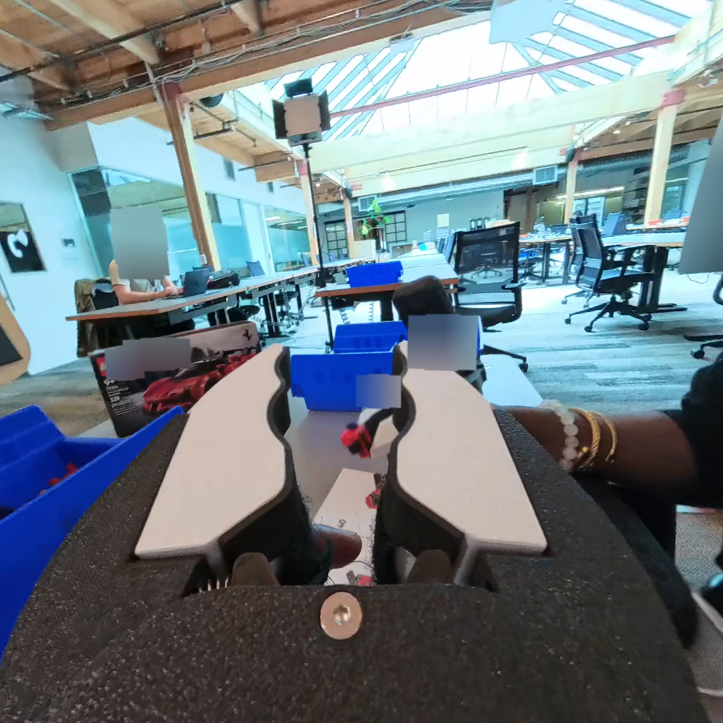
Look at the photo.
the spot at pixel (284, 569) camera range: 9.9 cm
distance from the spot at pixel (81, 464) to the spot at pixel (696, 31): 681.5 cm
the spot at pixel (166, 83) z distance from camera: 399.5 cm
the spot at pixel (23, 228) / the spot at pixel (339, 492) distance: 575.3 cm
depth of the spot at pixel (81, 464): 41.8 cm
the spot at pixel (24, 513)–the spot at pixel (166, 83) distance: 538.1 cm
